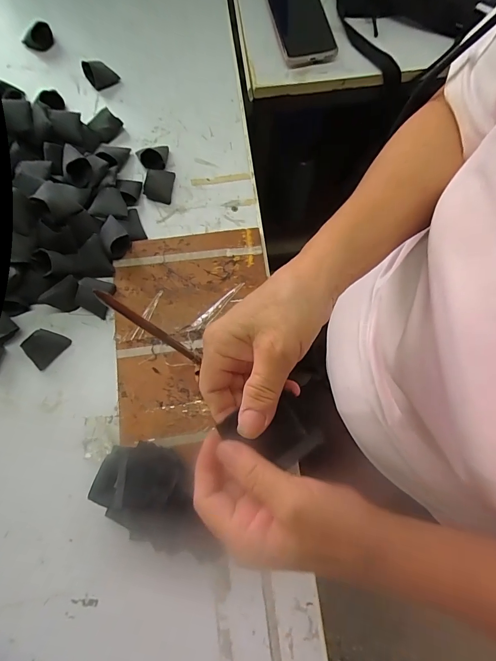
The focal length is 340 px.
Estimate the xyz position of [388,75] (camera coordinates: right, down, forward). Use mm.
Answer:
(194, -352, 472)

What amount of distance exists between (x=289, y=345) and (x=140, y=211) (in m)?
0.325

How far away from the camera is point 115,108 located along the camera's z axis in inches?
18.46

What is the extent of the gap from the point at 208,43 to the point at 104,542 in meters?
0.636

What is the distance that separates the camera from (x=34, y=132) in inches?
15.79

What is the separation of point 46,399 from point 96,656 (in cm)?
25.2

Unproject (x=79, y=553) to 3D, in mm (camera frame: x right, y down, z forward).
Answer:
(-168, 222, 339)

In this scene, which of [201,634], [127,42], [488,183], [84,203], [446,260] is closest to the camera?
[488,183]

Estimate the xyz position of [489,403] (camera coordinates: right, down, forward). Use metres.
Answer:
(0.136, 0.041, 0.192)

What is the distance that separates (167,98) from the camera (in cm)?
45.6

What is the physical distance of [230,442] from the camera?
20.9 cm

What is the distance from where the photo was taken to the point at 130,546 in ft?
1.106

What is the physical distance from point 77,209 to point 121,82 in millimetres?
226

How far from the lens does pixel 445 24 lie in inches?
18.61

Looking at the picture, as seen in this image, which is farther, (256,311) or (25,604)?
(25,604)

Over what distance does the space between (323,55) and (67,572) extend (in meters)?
0.681

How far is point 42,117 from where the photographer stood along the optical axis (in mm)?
398

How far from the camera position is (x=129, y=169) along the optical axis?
1.471 ft

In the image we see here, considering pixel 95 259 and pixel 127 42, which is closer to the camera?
pixel 95 259

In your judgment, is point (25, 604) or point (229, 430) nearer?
point (229, 430)

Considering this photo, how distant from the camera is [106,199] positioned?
0.400 m

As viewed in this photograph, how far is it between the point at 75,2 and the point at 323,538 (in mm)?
778

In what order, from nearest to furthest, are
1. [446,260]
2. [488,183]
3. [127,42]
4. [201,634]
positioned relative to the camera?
[488,183] → [446,260] → [201,634] → [127,42]
